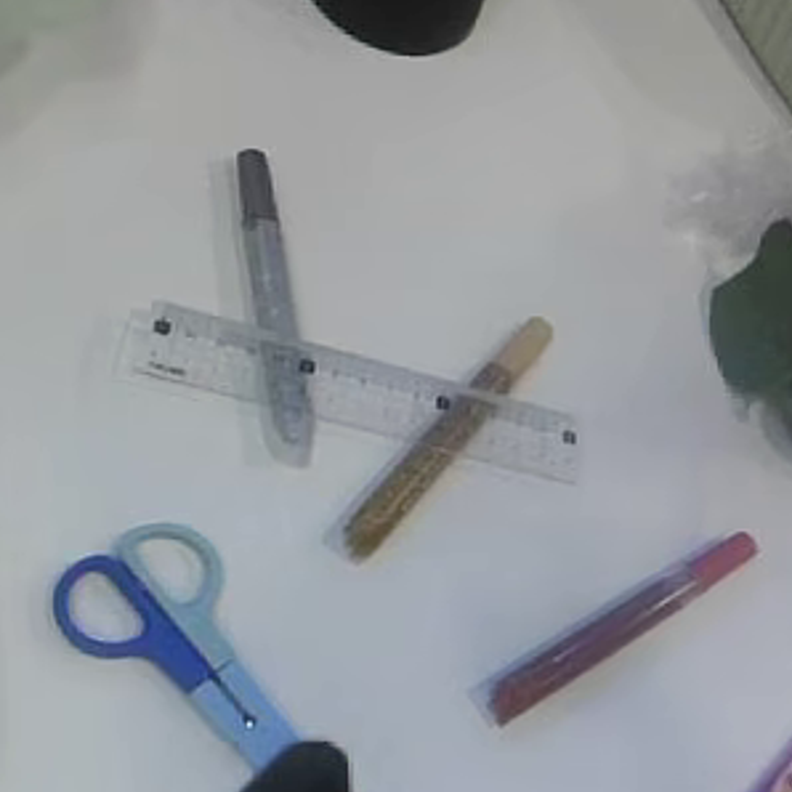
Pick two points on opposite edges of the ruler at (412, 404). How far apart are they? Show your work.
Physical size ~ 16.7 cm
Edge pixels: (126, 335), (581, 445)
Apparent size = sqrt((581 - 126)**2 + (445 - 335)**2) = 468 px
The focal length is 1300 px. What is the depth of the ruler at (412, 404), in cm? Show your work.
Depth = focal length * physical size / apparent size = 1300 * 16.7 / 468 = 46.4 cm
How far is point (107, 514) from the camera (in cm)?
42.6
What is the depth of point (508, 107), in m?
0.576
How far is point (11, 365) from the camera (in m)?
0.437
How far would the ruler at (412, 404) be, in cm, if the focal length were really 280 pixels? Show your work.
Depth = focal length * physical size / apparent size = 280 * 16.7 / 468 = 10.0 cm
